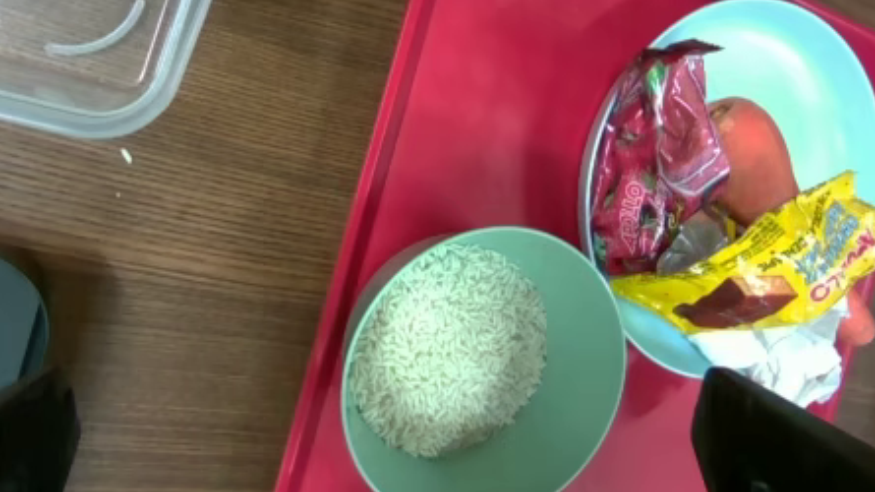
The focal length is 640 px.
Going 9 centimeters along the direction the fingers point: short of the white tissue still? Yes or no?
Answer: Yes.
How far forward is the yellow wrapper, measured from the fingertips along where the gripper points?
Answer: 13.6 centimeters.
how much do we shift the wrist sideways to center the fingers on the yellow wrapper
Answer: Right 15.3 centimeters.
Horizontally speaking, is the white tissue right of the tool tip? Yes or no?
Answer: Yes.
